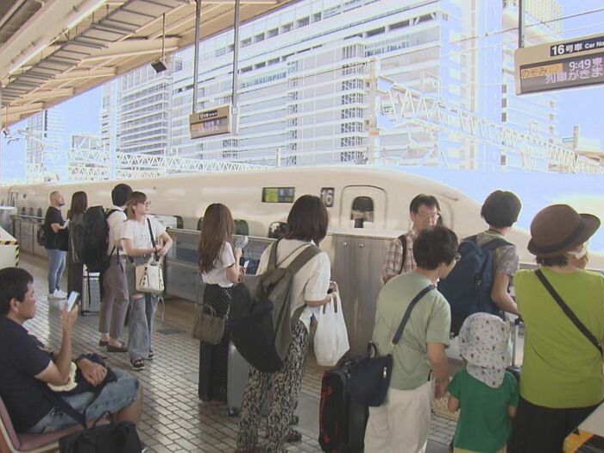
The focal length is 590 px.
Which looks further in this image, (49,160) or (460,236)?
(49,160)

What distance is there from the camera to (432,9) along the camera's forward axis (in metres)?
76.9

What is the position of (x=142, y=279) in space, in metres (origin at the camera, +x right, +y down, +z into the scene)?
(-1.46, 0.48, 5.32)

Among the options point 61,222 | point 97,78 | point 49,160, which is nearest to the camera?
point 61,222

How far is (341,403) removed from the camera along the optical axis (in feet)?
10.4

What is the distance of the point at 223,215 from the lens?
4.39 metres

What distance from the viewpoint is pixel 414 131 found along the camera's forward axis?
2979 inches

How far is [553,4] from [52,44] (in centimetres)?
3382

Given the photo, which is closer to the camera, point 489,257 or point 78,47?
point 489,257

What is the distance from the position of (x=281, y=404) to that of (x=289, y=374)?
0.18 metres

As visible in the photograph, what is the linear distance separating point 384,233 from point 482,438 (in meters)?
3.15

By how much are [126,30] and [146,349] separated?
246 inches

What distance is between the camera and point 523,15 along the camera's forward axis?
308 inches

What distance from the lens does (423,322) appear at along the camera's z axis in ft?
8.87

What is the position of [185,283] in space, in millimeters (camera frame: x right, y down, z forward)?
(-1700, 828, 8476)

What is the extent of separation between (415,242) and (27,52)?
34.5ft

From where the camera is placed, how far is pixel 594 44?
7.08 m

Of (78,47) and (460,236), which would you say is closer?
(460,236)

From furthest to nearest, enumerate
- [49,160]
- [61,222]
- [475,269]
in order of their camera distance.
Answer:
[49,160] → [61,222] → [475,269]

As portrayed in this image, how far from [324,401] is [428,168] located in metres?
5.95

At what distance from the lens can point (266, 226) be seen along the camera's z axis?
9913 millimetres

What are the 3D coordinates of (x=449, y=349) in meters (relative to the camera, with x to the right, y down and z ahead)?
(1.12, 0.95, 4.55)

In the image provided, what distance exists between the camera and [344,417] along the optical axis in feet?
10.5
